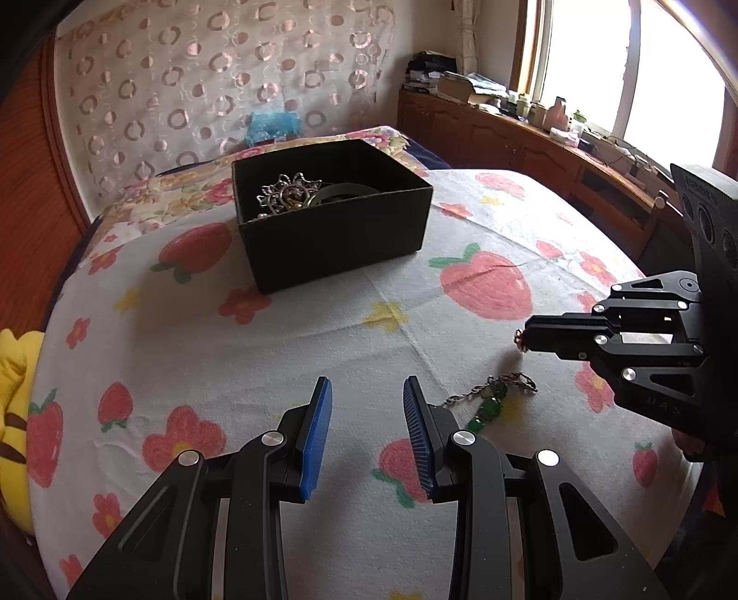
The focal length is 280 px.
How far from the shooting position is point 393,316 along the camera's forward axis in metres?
0.18

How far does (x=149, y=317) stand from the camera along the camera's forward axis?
164mm

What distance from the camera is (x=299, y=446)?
0.08 metres

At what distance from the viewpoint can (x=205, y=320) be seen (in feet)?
0.54

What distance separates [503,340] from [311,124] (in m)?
2.08

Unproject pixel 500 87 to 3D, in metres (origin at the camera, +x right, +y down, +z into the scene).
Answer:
(0.818, -1.401, 1.190)

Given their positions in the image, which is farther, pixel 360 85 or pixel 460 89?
pixel 360 85

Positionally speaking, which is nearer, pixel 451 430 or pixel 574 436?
pixel 451 430

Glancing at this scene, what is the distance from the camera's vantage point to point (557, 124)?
1.00m

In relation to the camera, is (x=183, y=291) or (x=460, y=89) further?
(x=460, y=89)

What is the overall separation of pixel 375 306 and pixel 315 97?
2.04m

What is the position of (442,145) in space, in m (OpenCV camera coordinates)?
(0.492, -1.125, 1.613)

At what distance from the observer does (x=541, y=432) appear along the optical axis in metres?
0.13

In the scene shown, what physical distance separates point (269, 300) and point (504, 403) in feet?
0.52

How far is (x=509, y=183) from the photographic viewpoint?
0.34 meters

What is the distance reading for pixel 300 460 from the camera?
0.07 meters

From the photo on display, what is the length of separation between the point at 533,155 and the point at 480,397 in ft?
4.73
